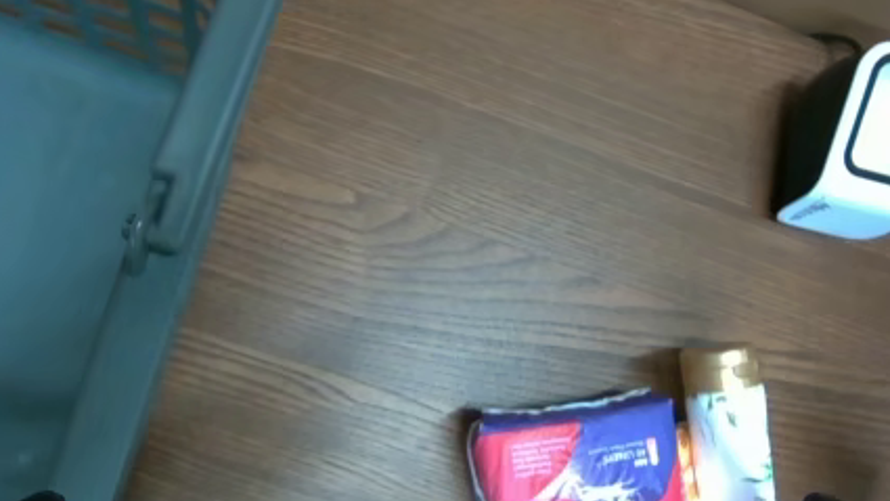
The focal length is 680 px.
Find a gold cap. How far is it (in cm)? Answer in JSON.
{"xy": [721, 369], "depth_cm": 44.0}
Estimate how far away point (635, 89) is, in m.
0.520
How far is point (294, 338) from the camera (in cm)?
45.0
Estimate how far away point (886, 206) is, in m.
0.477
